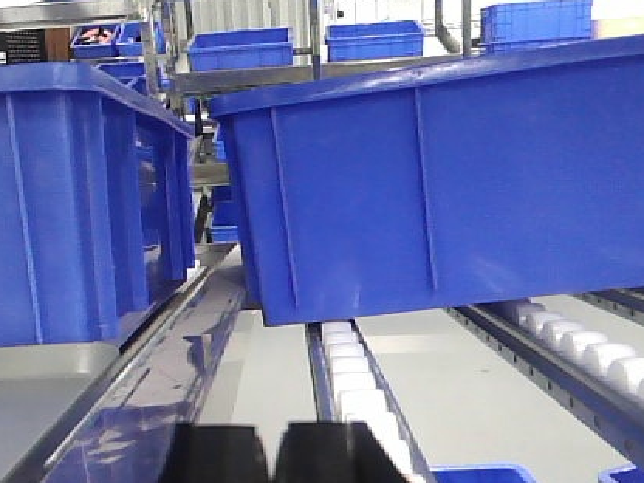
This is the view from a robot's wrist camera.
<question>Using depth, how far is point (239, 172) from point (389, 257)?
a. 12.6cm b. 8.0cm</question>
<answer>a.</answer>
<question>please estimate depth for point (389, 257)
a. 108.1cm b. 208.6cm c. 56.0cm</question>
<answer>c.</answer>
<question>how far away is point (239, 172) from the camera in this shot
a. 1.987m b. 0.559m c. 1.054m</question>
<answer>b.</answer>
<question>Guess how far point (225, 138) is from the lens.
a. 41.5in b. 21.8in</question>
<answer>b.</answer>
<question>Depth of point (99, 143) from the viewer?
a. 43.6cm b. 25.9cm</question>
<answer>a.</answer>
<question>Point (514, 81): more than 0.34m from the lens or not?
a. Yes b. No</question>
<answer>a.</answer>
